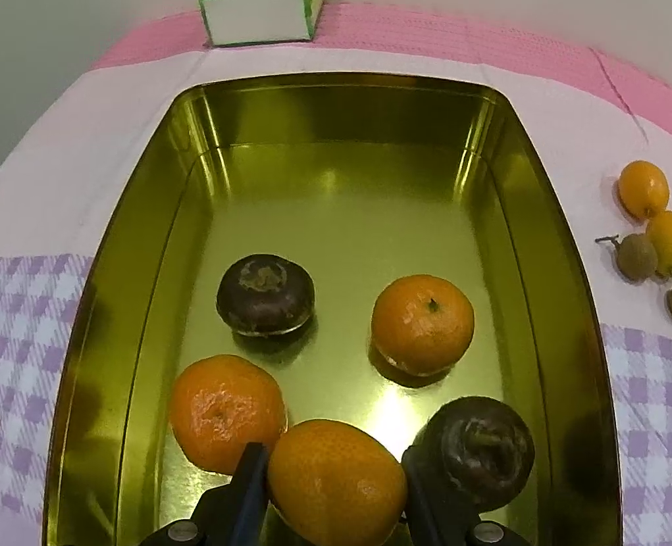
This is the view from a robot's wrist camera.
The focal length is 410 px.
Q: Tell me: pixel 359,323 or pixel 561,506, which is nearer the camera?
A: pixel 561,506
Q: How far off is the orange at 337,485 from whoever took this picture? Give it in cm. Number only.
A: 8.9
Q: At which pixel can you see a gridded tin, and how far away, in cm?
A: Not visible
Q: What's the depth to the tin at 582,325? Give it in cm. Number only.
A: 12.1
Q: Find the depth of pixel 226,38. Give it in cm. Number only.
A: 32.7
